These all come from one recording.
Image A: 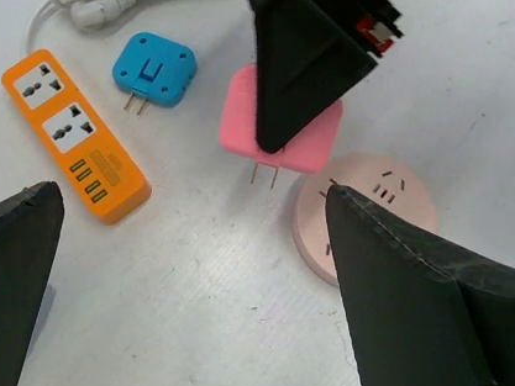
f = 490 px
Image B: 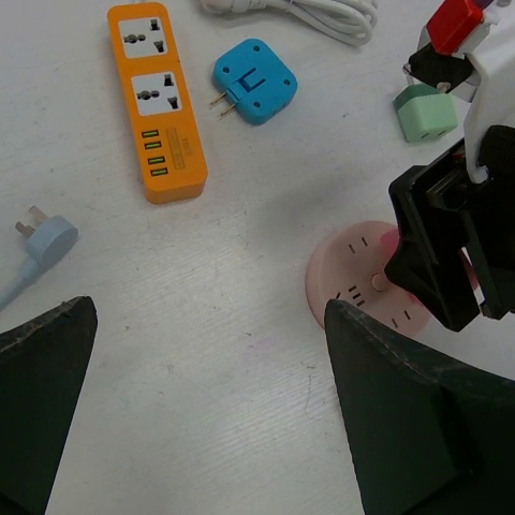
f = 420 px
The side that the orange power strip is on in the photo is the left.
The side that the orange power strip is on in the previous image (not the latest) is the left.
